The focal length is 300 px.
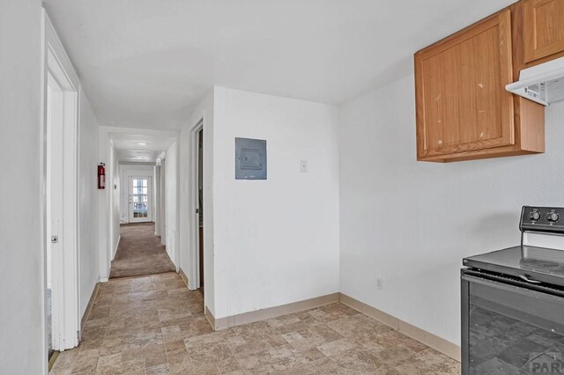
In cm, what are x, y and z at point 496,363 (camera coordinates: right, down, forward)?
(97, 80, 137)

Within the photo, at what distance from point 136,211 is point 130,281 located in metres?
8.49

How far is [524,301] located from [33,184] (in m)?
2.28

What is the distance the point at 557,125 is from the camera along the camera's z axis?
5.60 feet

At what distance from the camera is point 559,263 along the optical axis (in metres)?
1.34

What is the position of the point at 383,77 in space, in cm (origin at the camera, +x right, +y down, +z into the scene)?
(90, -97, 266)

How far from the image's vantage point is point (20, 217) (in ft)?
4.17

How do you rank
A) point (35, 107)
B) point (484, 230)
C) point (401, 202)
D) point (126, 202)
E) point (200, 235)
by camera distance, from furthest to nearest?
point (126, 202) → point (200, 235) → point (401, 202) → point (484, 230) → point (35, 107)

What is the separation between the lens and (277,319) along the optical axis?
2.99m

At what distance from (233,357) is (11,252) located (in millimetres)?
1690

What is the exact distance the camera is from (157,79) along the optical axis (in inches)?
105

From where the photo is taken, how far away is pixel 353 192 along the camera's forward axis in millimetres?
3275

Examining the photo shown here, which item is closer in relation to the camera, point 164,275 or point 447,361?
point 447,361

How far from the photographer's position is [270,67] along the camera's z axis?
7.97ft

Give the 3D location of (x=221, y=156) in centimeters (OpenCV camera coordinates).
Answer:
(-57, -30, 286)

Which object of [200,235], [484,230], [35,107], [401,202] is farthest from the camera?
[200,235]

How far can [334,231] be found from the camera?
3475 millimetres

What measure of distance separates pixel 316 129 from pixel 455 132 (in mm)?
1668

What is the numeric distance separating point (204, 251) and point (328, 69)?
218 centimetres

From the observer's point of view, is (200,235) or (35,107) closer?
(35,107)

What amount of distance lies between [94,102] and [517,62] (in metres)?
3.78

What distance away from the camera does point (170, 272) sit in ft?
16.0

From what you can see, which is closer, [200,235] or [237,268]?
[237,268]
